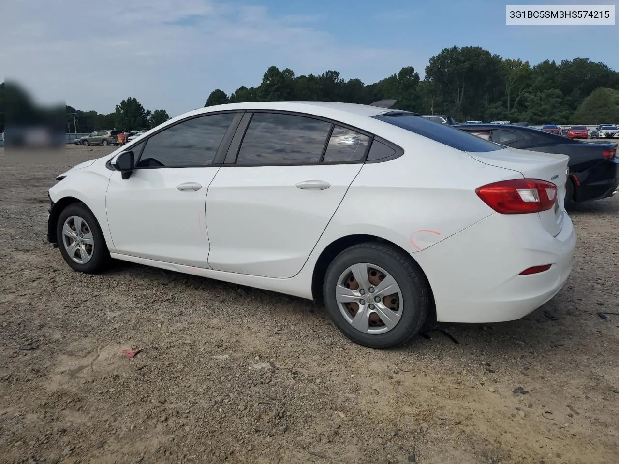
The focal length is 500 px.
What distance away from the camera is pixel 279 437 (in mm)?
2418

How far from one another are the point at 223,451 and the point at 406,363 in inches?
51.4

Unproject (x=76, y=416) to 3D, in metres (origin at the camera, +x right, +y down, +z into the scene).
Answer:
(-1.19, 0.94, 2.56)

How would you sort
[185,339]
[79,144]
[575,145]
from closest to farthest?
[185,339] < [575,145] < [79,144]

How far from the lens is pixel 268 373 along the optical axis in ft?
9.88

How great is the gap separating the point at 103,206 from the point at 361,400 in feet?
9.63

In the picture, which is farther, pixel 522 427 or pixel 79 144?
pixel 79 144

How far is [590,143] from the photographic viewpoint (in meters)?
7.96

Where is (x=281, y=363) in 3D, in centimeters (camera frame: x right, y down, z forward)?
(-18, 82, 314)

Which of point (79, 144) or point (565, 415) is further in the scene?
point (79, 144)

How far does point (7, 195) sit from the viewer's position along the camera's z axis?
34.9 feet

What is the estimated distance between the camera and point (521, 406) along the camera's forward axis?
267 centimetres

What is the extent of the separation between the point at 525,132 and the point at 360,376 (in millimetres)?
6600

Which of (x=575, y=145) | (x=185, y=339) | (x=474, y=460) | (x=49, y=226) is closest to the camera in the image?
(x=474, y=460)

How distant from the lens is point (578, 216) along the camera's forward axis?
314 inches

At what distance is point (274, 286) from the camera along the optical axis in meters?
3.62

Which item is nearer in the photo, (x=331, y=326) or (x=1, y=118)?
(x=331, y=326)

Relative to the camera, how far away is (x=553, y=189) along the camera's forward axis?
3.04 meters

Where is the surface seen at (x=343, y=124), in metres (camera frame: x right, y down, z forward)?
(0.23, -0.73, 3.42)

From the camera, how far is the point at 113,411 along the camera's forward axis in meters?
2.61

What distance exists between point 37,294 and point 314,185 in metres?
2.69

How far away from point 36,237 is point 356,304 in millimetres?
4906

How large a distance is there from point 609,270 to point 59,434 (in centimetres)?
490
